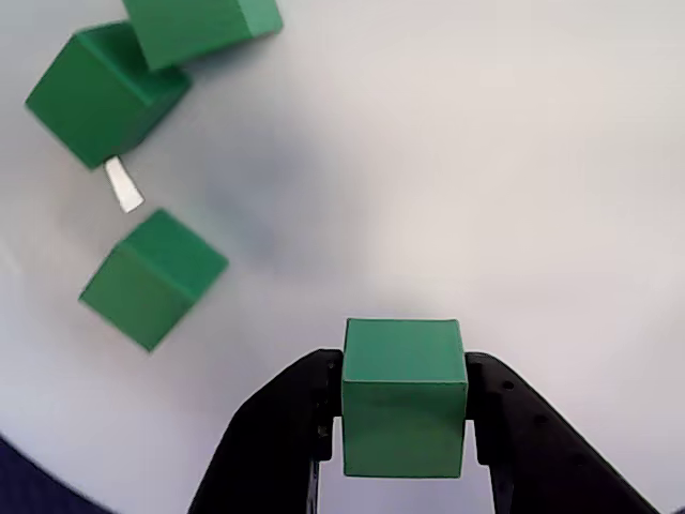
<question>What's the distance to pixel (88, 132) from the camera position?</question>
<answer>9.6 cm.</answer>
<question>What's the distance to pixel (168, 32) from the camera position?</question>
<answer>8.8 cm.</answer>
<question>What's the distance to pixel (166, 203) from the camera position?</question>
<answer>12.8 cm.</answer>
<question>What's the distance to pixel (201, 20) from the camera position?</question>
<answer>8.7 cm.</answer>
